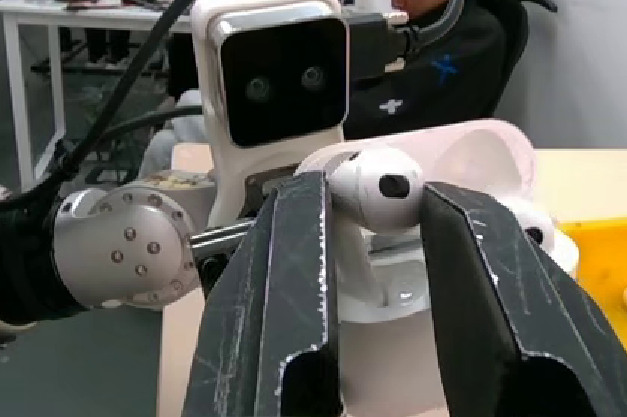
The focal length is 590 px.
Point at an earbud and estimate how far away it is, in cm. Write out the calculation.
Location: (376, 186)
Opposite edges: (376, 148), (376, 232)
Size in pixels = 232 - 148 = 84 px
Real size ~ 1.5 cm
Distance from the camera = focal length * real size / size in pixels = 590 * 1.5 / 84 = 10.5 cm
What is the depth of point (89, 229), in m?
0.256
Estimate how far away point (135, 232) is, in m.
0.253
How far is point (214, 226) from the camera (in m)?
0.195
